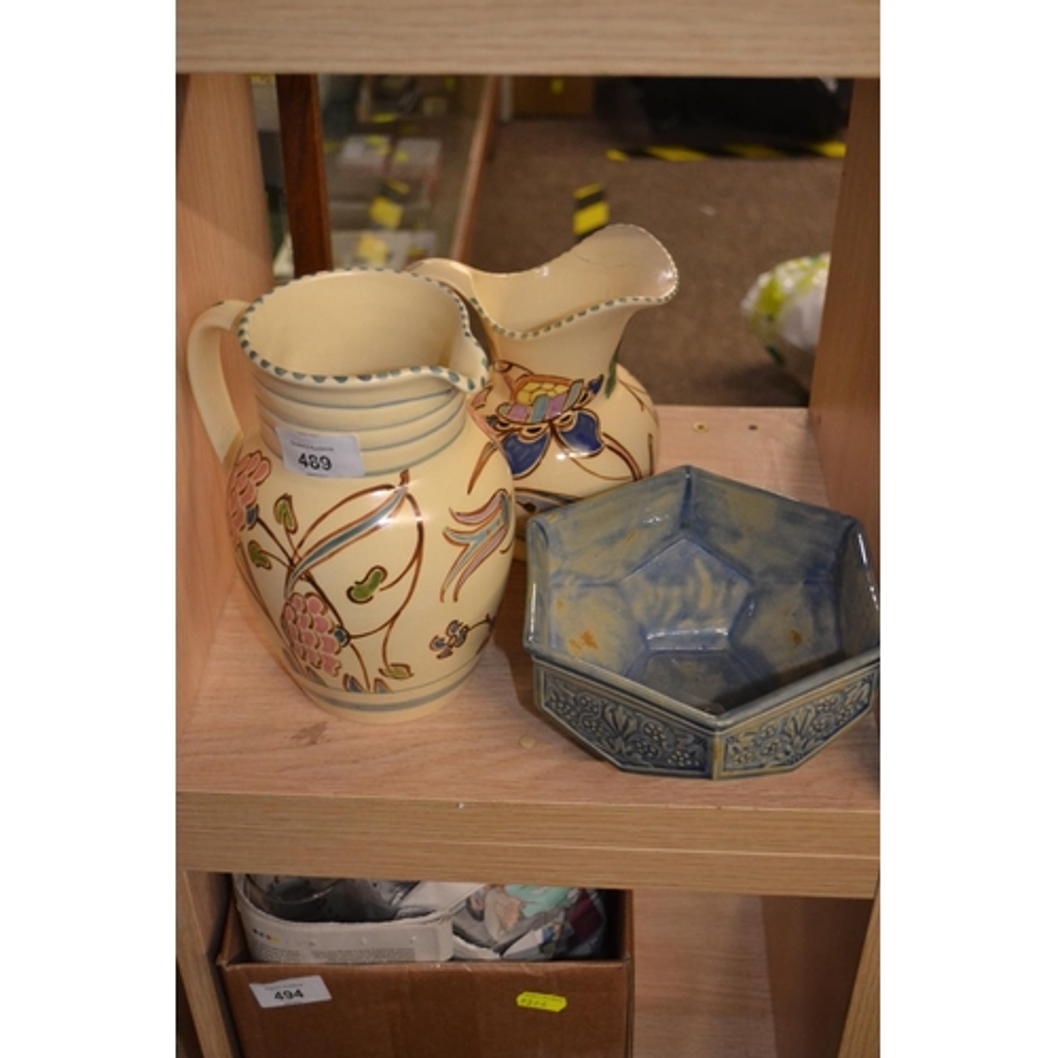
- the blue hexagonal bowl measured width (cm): 18.3
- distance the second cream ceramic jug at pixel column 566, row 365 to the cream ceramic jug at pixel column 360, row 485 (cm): 15.2
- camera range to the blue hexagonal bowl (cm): 107.3
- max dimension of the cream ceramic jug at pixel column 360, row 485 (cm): 21.4
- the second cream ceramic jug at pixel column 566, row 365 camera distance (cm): 104.4
